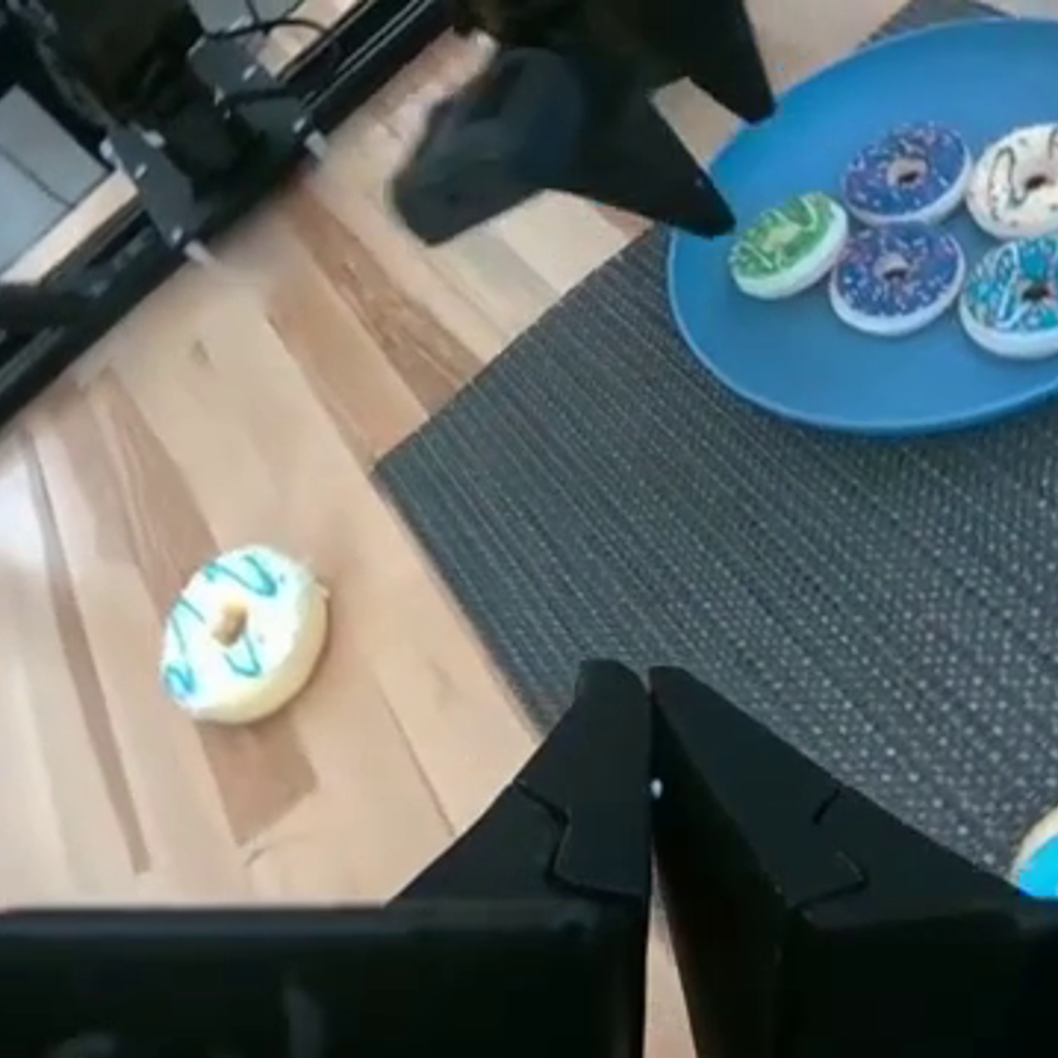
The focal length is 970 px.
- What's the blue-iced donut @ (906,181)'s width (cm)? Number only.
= 4.7
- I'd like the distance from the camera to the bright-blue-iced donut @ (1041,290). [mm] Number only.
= 338
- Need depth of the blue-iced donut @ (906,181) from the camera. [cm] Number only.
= 38.9
